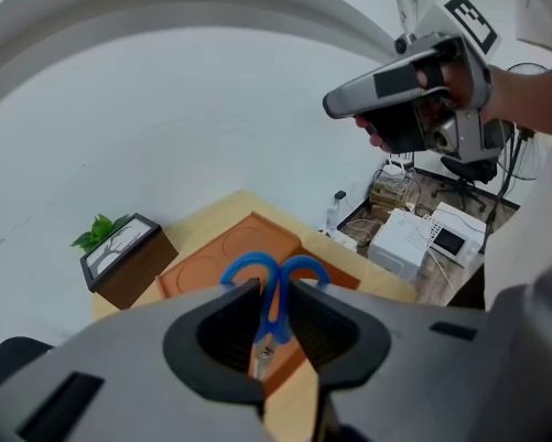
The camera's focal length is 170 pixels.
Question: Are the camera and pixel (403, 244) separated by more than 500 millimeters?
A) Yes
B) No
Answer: A) Yes

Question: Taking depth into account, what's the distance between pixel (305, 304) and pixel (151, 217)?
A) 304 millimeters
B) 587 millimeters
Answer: B) 587 millimeters

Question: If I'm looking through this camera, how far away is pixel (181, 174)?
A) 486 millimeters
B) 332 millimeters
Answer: A) 486 millimeters

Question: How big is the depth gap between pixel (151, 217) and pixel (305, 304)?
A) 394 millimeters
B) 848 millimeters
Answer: A) 394 millimeters

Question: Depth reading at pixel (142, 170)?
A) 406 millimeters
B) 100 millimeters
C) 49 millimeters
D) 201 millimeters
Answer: A) 406 millimeters

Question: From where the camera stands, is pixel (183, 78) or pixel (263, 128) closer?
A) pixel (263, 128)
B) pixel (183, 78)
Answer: B) pixel (183, 78)

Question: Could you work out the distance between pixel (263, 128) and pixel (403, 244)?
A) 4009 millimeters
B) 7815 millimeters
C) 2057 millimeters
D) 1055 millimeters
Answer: D) 1055 millimeters

